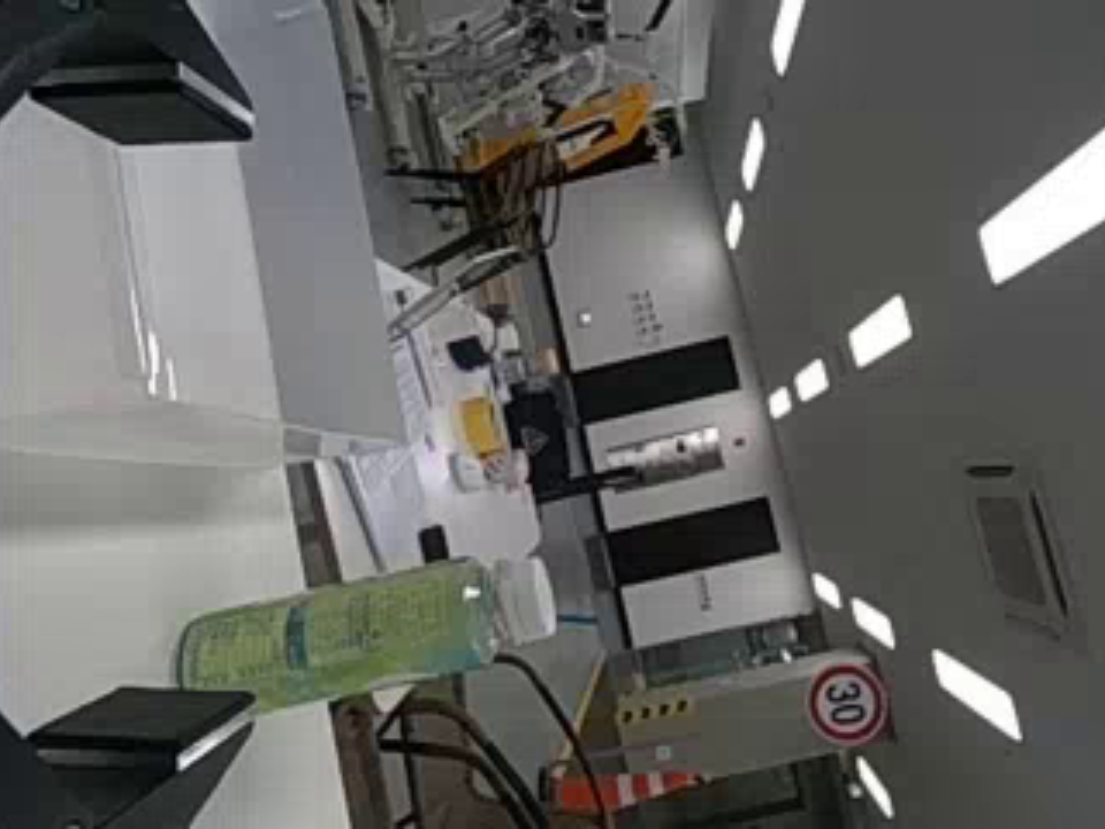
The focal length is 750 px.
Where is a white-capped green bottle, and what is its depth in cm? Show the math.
Location: (357, 637)
Opposite edges: (181, 673), (550, 597)
Apparent span = √((550 − 181)² + (673 − 597)²) = 377 px
Physical span ≈ 17.8 cm
Depth = focal length × physical span / apparent span = 750 × 17.8 / 377 = 35.4 cm
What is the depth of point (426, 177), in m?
3.846
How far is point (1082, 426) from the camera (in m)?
2.713
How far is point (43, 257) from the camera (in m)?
0.253
